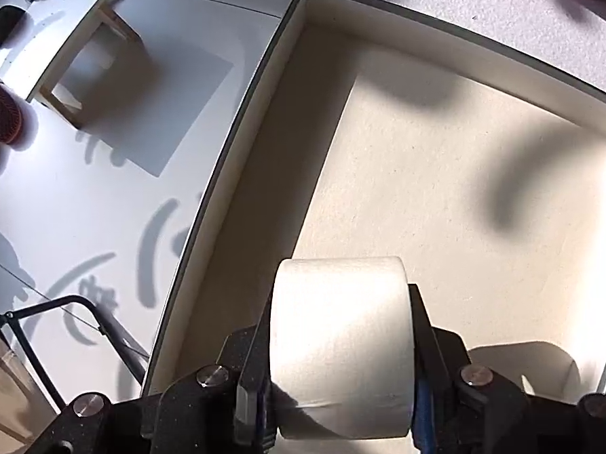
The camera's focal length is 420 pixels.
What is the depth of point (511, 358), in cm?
19.0
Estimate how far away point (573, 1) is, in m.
0.242
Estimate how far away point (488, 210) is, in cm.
20.3
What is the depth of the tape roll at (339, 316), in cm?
8.8
